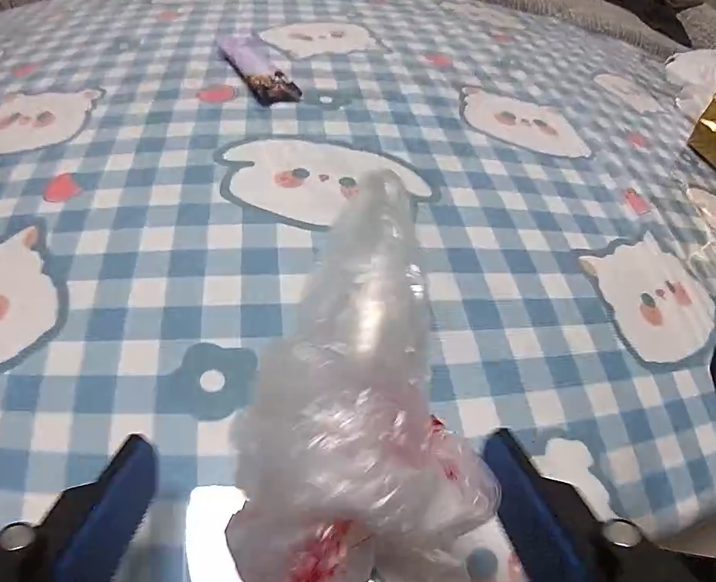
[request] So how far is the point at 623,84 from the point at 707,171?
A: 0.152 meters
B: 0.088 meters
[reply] A: 0.152 meters
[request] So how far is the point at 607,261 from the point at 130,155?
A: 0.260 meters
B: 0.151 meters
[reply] A: 0.260 meters
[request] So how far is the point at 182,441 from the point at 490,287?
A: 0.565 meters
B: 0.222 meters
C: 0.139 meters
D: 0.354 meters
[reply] C: 0.139 meters
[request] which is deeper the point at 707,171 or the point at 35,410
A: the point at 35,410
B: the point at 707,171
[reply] B: the point at 707,171
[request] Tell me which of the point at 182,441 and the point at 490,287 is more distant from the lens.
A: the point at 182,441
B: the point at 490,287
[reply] B: the point at 490,287
